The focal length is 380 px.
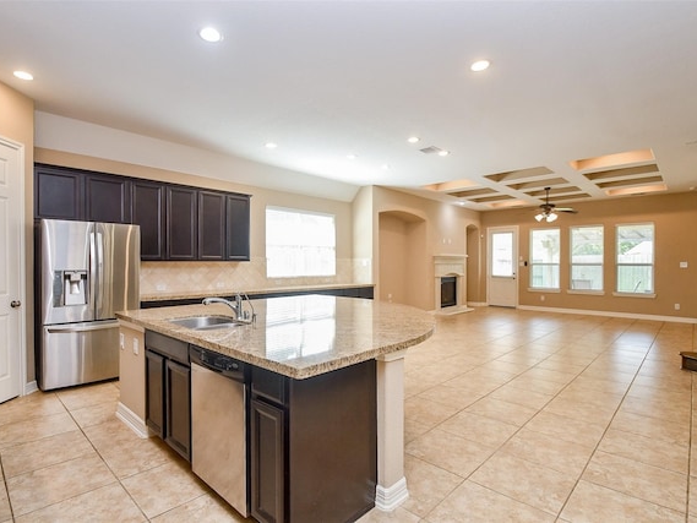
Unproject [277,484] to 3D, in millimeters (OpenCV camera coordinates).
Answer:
(-303, 950, 1634)

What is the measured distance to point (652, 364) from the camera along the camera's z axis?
4777 mm

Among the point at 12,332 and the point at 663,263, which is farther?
the point at 663,263

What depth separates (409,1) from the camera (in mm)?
2221

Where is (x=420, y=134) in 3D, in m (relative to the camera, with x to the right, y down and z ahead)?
(0.85, -1.49, 4.51)

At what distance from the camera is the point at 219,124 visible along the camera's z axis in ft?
13.7

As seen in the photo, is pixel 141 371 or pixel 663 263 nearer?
pixel 141 371

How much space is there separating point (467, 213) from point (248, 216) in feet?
22.3

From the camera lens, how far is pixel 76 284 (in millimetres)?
3815

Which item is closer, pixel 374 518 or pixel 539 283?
pixel 374 518

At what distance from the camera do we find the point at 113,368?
4.08 m

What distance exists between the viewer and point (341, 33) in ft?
8.35

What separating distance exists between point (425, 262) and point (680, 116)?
5461mm

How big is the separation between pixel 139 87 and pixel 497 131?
12.1 ft

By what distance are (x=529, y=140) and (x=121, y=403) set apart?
509 centimetres

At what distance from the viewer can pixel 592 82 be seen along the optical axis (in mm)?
3204

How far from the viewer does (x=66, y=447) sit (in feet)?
8.59

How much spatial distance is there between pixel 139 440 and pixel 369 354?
6.80ft

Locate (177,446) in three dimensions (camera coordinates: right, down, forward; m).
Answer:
(-1.06, 1.14, 2.36)

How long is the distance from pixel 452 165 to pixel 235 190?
11.1ft

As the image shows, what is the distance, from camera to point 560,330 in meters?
7.15

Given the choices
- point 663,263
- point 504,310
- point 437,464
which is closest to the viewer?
point 437,464

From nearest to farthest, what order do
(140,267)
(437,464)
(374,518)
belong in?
1. (374,518)
2. (437,464)
3. (140,267)
